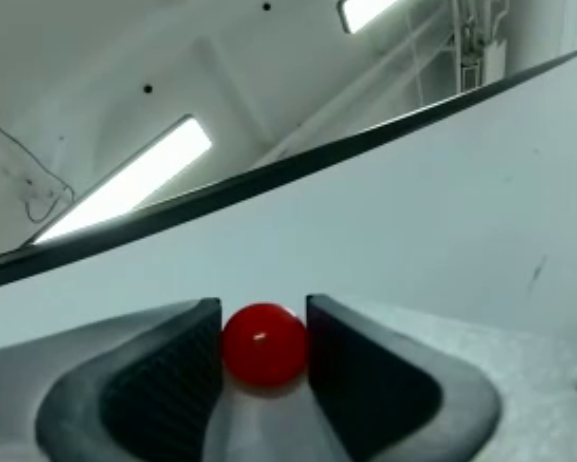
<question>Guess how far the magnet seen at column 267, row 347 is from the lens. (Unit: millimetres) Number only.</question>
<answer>118</answer>
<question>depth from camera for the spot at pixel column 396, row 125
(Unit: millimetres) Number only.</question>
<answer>252</answer>
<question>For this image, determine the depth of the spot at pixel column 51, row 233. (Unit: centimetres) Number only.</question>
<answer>120.8</answer>
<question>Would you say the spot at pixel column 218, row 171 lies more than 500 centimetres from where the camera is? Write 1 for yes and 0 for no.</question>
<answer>0</answer>
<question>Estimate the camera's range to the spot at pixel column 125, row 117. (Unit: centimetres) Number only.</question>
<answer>185.1</answer>
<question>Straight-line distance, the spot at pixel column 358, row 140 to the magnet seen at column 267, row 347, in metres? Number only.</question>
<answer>0.168</answer>
